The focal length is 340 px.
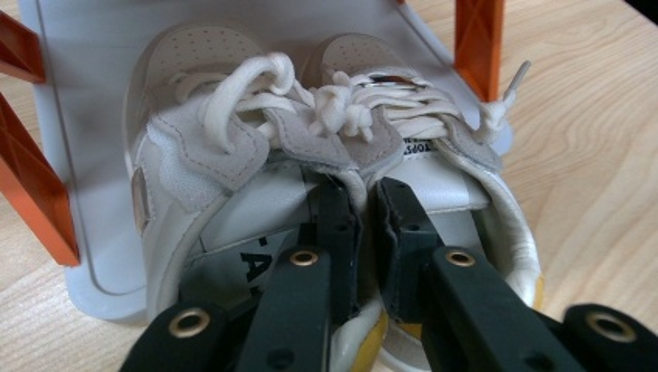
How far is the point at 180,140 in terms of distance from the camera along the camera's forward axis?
0.252 feet

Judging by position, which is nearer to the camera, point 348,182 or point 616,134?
point 348,182

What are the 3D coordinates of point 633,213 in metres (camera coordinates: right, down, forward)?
(0.182, 0.016, 0.200)

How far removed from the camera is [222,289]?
87mm

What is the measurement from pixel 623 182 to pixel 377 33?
0.184 metres

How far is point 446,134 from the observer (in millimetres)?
105

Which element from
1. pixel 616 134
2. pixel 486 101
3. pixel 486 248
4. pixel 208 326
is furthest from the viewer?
pixel 616 134

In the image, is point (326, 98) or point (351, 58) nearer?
point (326, 98)

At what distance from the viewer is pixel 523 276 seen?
94 mm

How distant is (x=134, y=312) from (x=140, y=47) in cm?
15.5

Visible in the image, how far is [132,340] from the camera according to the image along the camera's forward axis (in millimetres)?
142

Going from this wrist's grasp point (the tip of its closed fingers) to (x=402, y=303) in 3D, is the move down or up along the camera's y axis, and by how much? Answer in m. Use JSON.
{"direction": "down", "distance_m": 0.019}

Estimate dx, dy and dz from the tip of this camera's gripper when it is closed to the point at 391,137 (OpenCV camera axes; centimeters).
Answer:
(0.9, -2.2, -1.4)

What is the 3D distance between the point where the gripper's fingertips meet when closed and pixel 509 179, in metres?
0.132

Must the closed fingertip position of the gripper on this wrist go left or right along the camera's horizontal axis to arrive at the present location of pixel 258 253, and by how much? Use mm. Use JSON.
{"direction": "left", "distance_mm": 28}

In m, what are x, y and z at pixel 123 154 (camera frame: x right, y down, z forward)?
(-0.105, -0.016, 0.171)

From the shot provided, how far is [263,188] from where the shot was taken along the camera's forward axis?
0.083m

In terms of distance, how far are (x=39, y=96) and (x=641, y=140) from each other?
0.371 metres

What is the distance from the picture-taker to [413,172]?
0.329 feet

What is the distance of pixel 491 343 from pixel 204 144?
2.65 inches

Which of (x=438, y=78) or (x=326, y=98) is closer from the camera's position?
(x=326, y=98)

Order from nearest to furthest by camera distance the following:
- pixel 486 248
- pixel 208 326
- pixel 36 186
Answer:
pixel 208 326 → pixel 486 248 → pixel 36 186

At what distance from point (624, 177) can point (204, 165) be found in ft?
0.836

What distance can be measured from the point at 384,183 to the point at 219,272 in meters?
0.049

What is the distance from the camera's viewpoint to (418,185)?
0.325 feet

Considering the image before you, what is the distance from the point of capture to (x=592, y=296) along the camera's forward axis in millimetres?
173

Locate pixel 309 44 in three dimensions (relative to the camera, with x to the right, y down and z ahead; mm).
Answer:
(-13, -93, 220)
